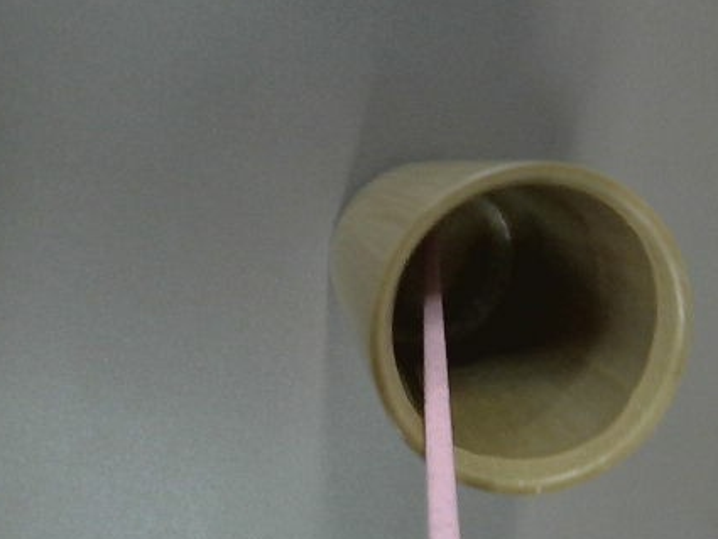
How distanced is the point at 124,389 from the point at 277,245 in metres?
0.081

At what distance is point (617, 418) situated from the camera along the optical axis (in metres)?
0.206

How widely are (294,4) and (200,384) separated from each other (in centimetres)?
15.0

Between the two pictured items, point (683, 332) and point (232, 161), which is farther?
point (232, 161)

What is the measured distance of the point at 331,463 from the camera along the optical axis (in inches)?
12.49

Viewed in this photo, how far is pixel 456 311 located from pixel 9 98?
0.613ft

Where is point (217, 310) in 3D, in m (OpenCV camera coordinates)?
(-0.055, 0.016, 0.306)

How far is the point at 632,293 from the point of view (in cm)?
22.1

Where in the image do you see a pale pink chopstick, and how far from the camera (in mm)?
(443,490), 166 mm

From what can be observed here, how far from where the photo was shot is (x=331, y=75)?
0.305 metres

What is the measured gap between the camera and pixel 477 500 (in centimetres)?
32.7

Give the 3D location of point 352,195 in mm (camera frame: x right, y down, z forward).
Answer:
(-3, -29, 310)

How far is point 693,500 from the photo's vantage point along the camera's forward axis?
34.0 cm

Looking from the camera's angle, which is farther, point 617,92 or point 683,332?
point 617,92

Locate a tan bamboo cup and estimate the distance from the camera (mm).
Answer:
(637, 408), 206 mm

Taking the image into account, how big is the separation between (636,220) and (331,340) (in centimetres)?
14.3

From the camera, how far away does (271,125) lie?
30.3 cm

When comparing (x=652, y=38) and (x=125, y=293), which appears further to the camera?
(x=652, y=38)

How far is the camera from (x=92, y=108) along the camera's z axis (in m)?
0.294
